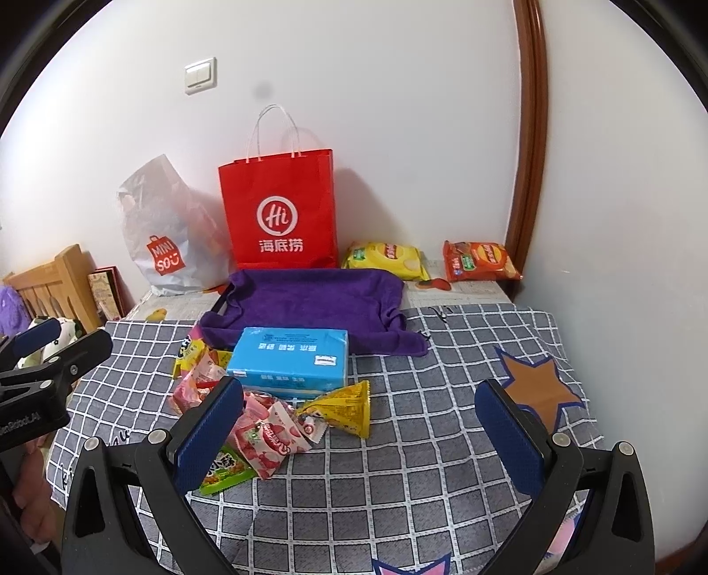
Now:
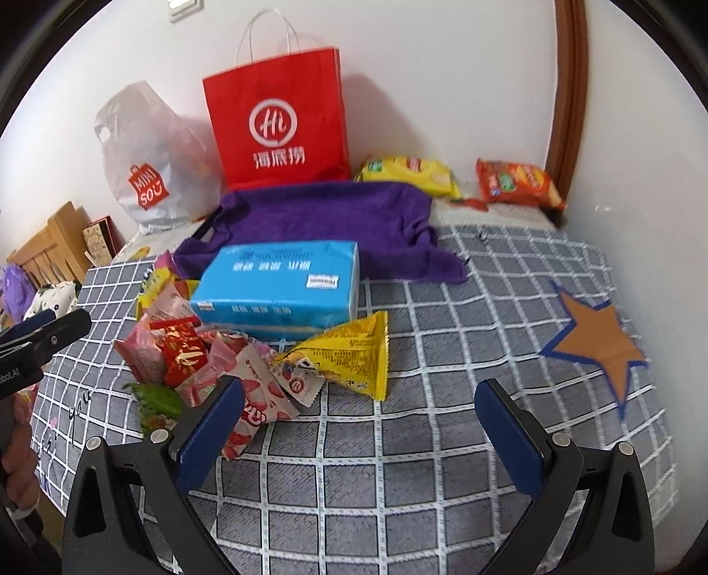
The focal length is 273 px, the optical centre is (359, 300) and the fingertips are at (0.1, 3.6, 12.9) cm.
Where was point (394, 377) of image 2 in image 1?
[374, 423]
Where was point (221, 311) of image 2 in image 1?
[251, 378]
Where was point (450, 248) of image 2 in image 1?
[416, 328]
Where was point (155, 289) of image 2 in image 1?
[193, 356]
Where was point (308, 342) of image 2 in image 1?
[318, 401]
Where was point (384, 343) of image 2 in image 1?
[367, 401]
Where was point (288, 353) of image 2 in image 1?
[305, 408]
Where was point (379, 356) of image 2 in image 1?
[364, 410]
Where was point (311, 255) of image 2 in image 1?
[316, 340]
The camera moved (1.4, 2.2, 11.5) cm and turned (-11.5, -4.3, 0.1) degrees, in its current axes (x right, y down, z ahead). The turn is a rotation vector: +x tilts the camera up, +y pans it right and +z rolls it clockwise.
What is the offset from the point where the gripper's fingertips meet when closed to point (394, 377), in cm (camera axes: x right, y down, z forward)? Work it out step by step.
In image 1: (374, 423)
Lens distortion: too large to triangulate
Estimated depth: about 22.3 cm
Right of the camera: about 3.0 cm
Down from the camera: about 6.5 cm
Offset = (right, down, depth) - fingertips = (3.0, 6.5, 22.3) - (0.1, 3.6, 12.9) = (2.9, 2.9, 9.4) cm
If I closed now, would that point be between the fingertips? no
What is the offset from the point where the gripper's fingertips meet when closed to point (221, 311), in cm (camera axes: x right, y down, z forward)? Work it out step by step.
In image 1: (251, 378)
Lens distortion: small
Without the rotation = (251, 378) rotated by (11.5, 4.3, -0.1) degrees = (277, 320)
Disparity in x = 277 - 221 = 56 px
Pixels from centre = 277 - 359 = -82 px
Depth = (focal length * move right - pixels from centre * move ahead) / disparity = (273 * 1.4 - (-82) * 11.5) / 56 = (382.2 - (-943)) / 56 = 1325.2 / 56 = 23.7 cm
Right of the camera: about -13.3 cm
Down from the camera: about 1.0 cm
Offset = (right, down, depth) - fingertips = (-13.3, 1.0, 23.7) - (0.1, 3.6, 12.9) = (-13.4, -2.6, 10.8) cm
If I closed now, would that point be between the fingertips? no
